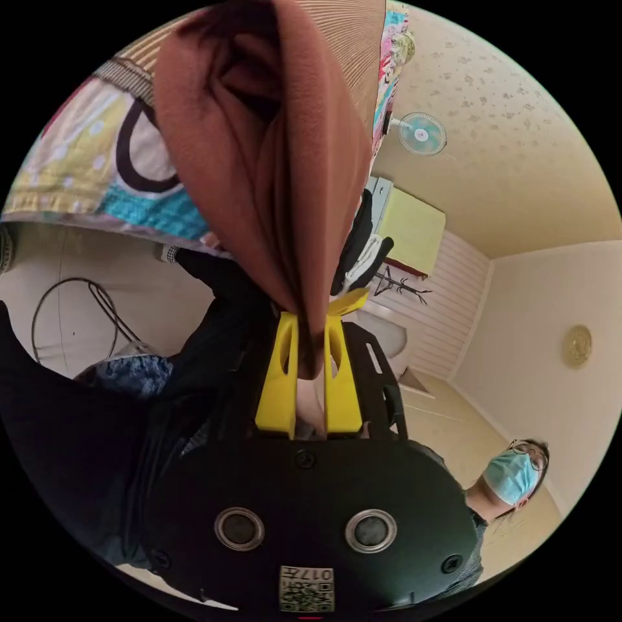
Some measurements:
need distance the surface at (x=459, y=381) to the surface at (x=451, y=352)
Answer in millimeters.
approximately 570 mm
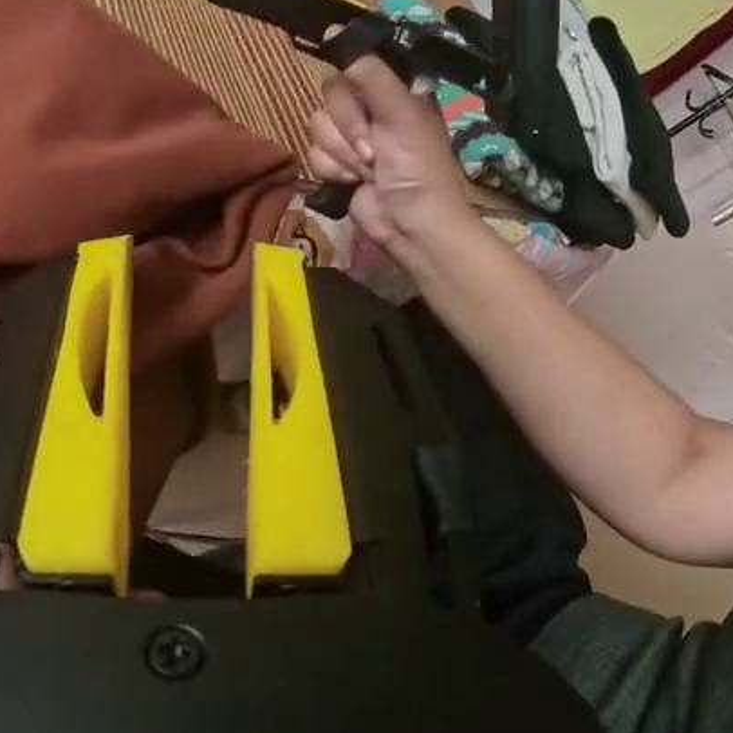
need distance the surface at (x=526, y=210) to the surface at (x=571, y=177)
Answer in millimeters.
approximately 103 mm
